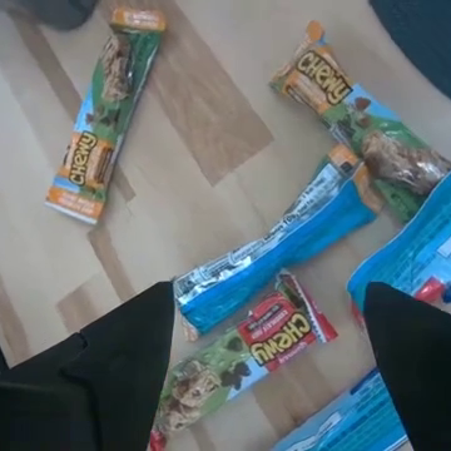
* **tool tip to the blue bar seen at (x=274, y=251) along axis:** 9.0 cm
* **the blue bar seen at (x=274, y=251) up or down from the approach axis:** down
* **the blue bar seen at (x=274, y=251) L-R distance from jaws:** right 1.1 cm
